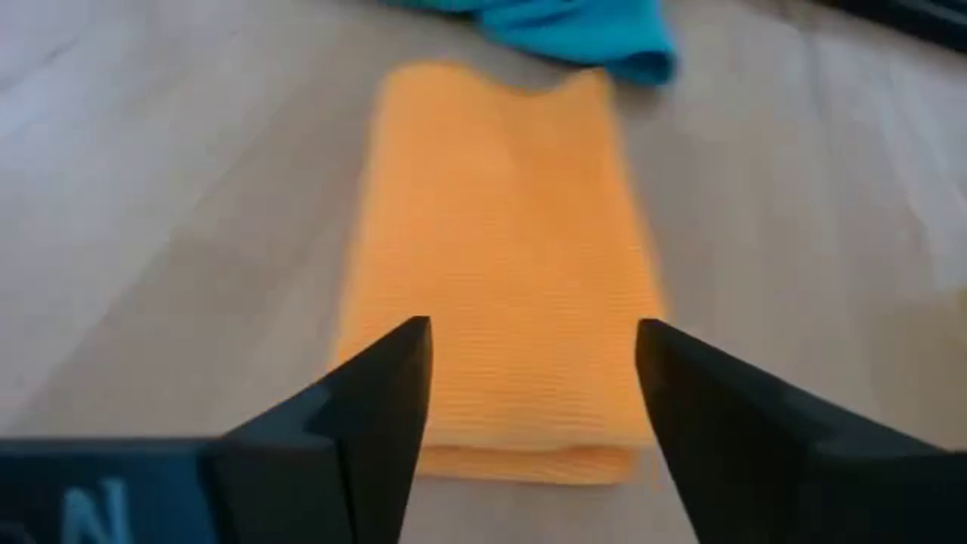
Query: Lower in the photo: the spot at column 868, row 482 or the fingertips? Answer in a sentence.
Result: The spot at column 868, row 482 is lower in the photo.
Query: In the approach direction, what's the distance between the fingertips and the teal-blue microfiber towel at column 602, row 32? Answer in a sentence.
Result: The forward offset of the teal-blue microfiber towel at column 602, row 32 from the gripper's fingertips along the gripper's axis is 226 mm.
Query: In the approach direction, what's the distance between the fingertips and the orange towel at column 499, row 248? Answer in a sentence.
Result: The forward offset of the orange towel at column 499, row 248 from the gripper's fingertips along the gripper's axis is 79 mm.
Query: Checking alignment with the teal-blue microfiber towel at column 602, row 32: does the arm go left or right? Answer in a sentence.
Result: With the gripper as reference, the teal-blue microfiber towel at column 602, row 32 sits to the right.
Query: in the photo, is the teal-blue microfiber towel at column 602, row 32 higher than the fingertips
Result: Yes.
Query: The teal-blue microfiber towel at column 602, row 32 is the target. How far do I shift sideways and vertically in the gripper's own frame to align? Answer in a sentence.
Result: Move the gripper 57 mm to the right and 87 mm up.
